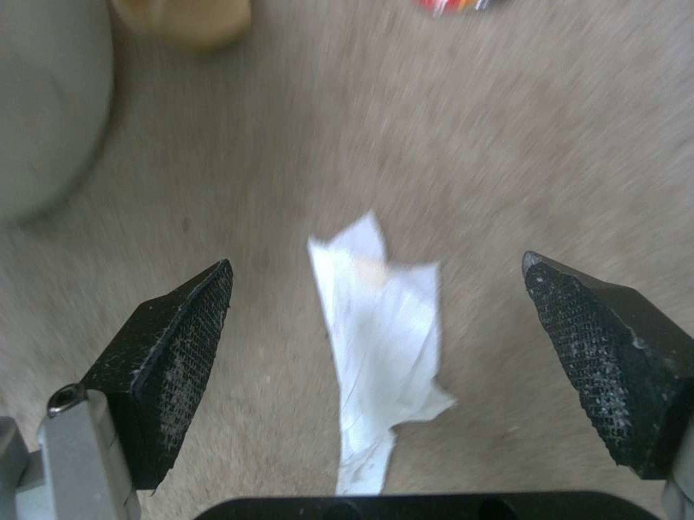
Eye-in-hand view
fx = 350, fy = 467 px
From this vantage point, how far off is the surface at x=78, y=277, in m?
0.267 m
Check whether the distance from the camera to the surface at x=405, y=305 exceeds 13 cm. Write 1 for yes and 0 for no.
1
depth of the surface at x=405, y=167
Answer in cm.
25.2 cm
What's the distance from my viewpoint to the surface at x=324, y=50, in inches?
10.7 in
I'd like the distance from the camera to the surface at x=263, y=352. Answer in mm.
248 mm
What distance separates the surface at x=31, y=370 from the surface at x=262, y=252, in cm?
18.6 cm
